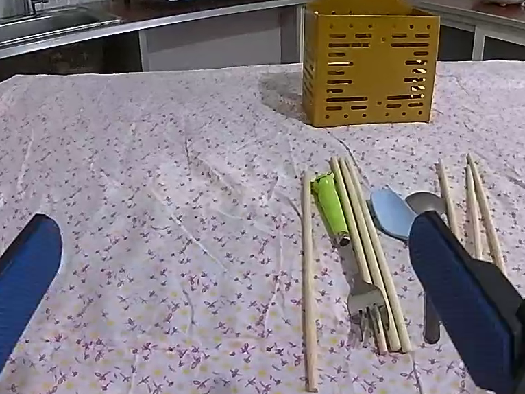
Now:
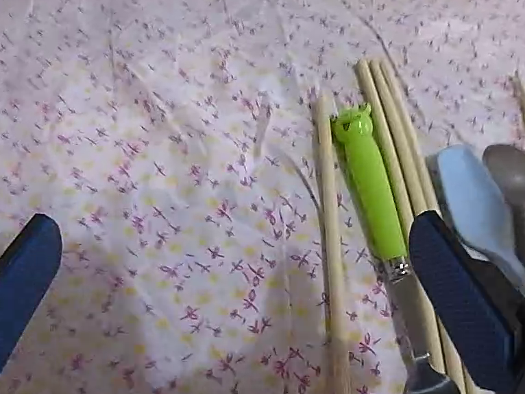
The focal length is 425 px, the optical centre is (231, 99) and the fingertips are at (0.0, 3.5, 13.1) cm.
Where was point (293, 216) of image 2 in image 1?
[287, 220]
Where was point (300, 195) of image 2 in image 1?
[291, 212]
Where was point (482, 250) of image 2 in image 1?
[396, 236]
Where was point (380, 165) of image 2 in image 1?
[337, 199]
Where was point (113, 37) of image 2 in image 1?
[188, 145]
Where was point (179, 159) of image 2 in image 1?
[226, 197]
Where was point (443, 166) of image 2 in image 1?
[374, 198]
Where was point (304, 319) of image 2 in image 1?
[289, 260]
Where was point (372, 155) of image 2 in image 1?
[332, 194]
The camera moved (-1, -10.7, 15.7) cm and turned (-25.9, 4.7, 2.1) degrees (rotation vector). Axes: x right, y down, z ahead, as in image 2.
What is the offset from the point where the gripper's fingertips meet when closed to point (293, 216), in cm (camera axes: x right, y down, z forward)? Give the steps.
In image 1: (287, 220)
Lens distortion: small
Corrected for the turn = (287, 220) rotated by (25.9, -4.7, -2.1) degrees = (251, 22)
Parallax in y = 22 - 216 = -194 px
Pixels from centre = 22 - 99 = -77 px
Depth = (focal length × move down - pixels from centre × move ahead) / parallax = (425 × (-10.7) - (-77) × 15.7) / (-194) = (-4547.5 - (-1208.9)) / (-194) = -3338.6 / (-194) = 17.2 cm
Right of the camera ≈ 2.6 cm
Down from the camera ≈ 4.9 cm
From the fingertips = (right, down, depth) - fingertips = (2.6, 4.9, 17.2) - (0.0, 3.5, 13.1) = (2.6, 1.4, 4.1) cm
Between the fingers? no
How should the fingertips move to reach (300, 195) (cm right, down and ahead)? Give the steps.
In image 1: (291, 212)
Lens distortion: small
Corrected for the turn = (291, 212) rotated by (25.9, -4.7, -2.1) degrees = (255, 15)
Parallax in y = 15 - 195 = -180 px
Pixels from centre = 15 - 99 = -84 px
Depth = (focal length × move down - pixels from centre × move ahead) / parallax = (425 × (-10.7) - (-84) × 15.7) / (-180) = (-4547.5 - (-1318.8)) / (-180) = -3228.7 / (-180) = 17.9 cm
Right of the camera = (x - centre x) × depth / focal length = (300 - 231) × 17.9 / 425 = 2.9 cm
Down from the camera = (y - centre y) × depth / focal length = (195 - 99) × 17.9 / 425 = 4.0 cm
From the fingertips = (right, down, depth) - fingertips = (2.9, 4.0, 17.9) - (0.0, 3.5, 13.1) = (2.9, 0.5, 4.8) cm
Between the fingers? no
